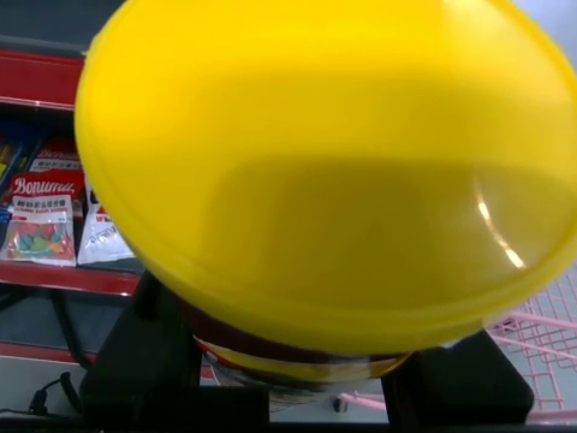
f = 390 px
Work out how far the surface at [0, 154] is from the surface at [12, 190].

Close to 8.9 centimeters.

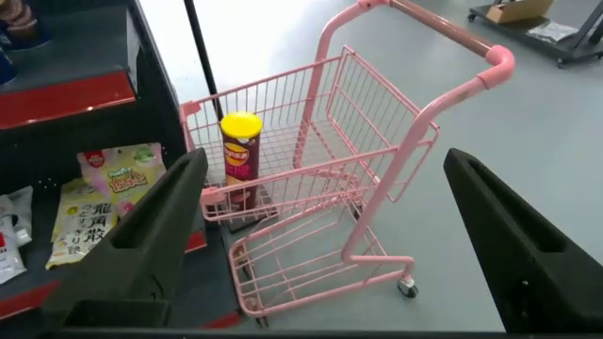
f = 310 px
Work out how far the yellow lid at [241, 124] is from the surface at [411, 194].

Close to 114.9 centimeters.

